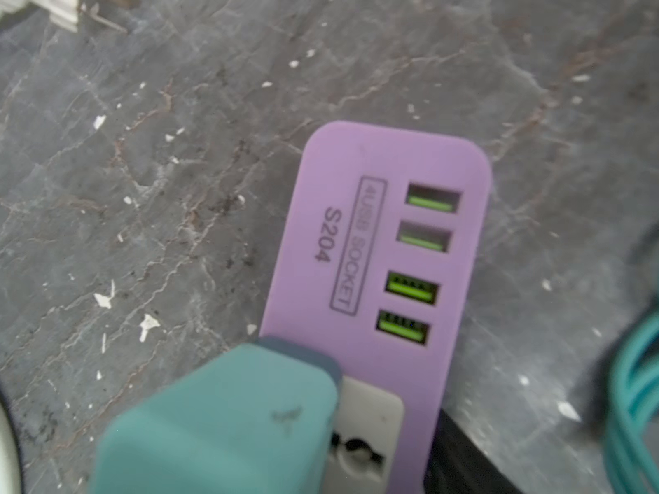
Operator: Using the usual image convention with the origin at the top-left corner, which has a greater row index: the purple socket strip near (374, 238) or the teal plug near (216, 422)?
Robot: The teal plug
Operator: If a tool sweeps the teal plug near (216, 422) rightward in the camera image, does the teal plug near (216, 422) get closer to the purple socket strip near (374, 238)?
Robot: Yes
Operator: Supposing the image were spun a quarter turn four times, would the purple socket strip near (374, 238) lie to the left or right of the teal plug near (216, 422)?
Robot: Right
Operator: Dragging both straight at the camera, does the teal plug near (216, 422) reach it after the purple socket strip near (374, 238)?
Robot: No
